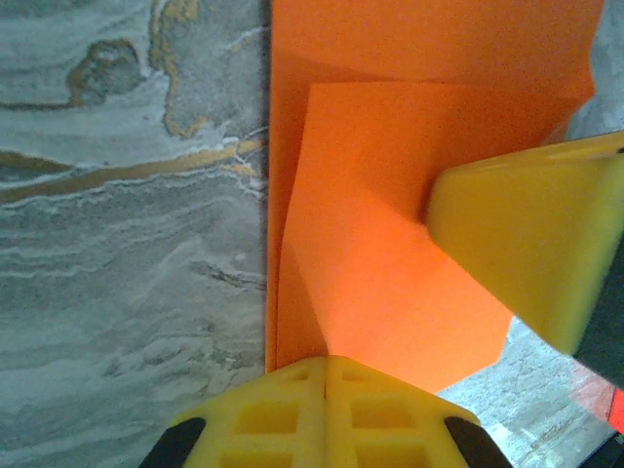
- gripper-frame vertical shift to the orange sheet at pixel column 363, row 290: up 22 mm
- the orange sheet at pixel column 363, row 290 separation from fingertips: 24 mm
